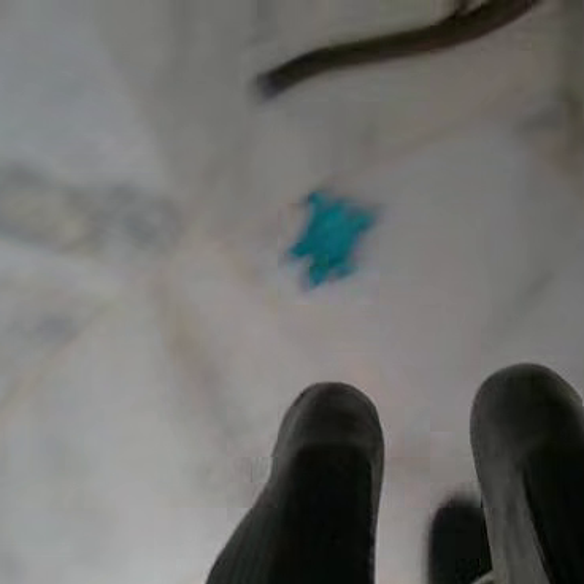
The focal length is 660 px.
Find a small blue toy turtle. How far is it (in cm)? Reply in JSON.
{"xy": [338, 222], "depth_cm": 64.5}
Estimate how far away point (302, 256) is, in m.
0.65
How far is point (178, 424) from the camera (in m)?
0.66
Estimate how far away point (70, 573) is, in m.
0.67
